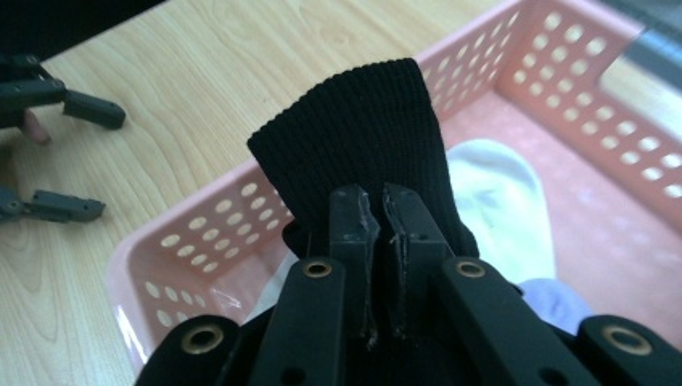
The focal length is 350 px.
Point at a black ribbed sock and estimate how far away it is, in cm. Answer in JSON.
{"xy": [356, 135], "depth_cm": 10.2}
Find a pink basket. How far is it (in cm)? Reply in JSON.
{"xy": [515, 68], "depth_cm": 25.4}
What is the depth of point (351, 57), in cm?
30.6
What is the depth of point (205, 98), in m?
0.299
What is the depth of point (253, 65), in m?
0.311
